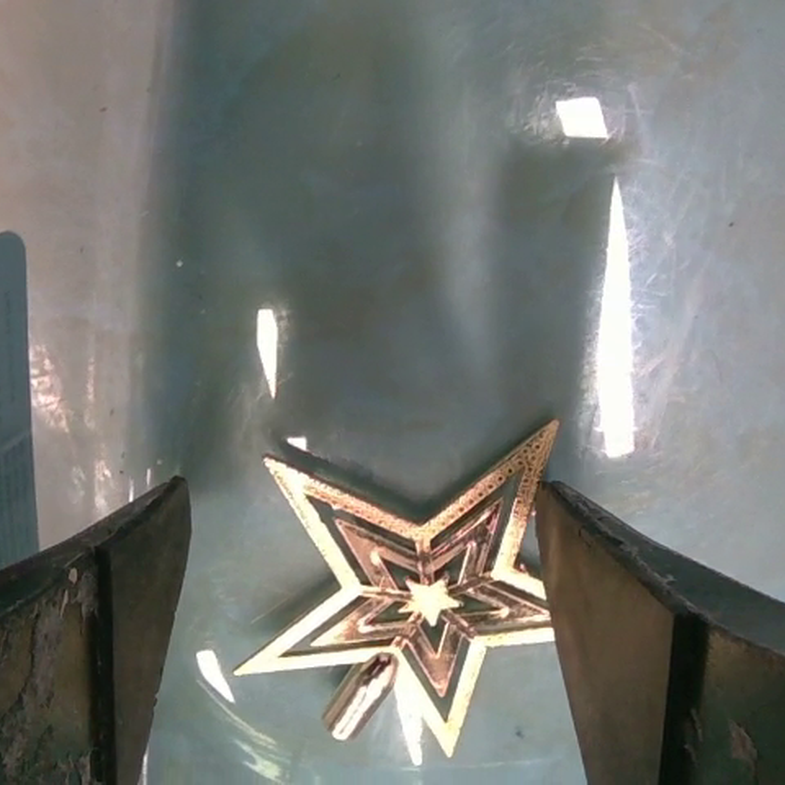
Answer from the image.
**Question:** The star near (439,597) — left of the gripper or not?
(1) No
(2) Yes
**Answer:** 1

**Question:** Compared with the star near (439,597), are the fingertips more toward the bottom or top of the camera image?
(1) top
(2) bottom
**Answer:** 1

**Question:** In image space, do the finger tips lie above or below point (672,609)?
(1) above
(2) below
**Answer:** 1

